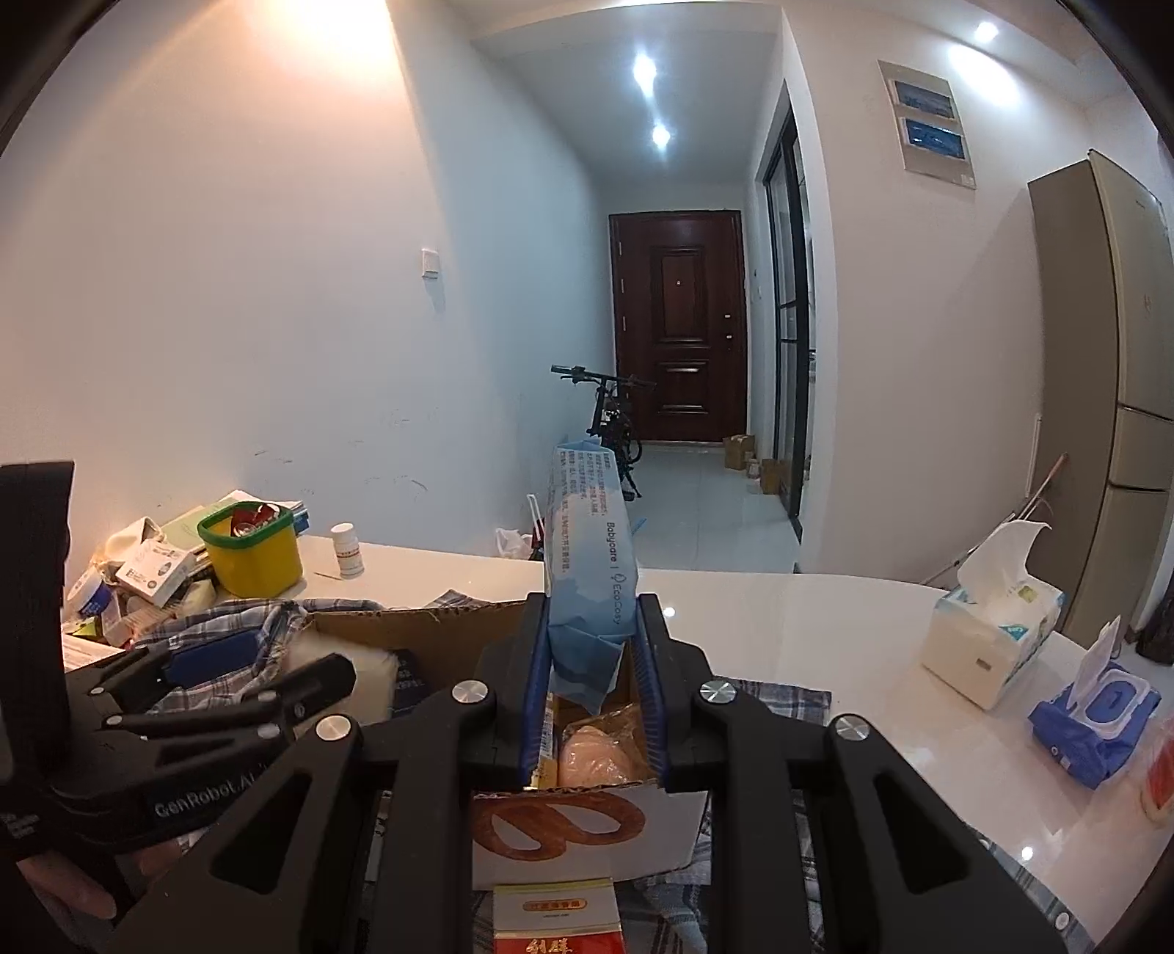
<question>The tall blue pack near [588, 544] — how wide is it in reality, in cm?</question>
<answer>2.4 cm</answer>
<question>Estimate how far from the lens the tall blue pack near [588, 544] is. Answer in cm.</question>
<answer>12.4 cm</answer>
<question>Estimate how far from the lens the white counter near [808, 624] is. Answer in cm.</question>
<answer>36.4 cm</answer>
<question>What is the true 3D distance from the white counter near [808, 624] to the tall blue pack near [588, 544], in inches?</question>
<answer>13.1 in</answer>
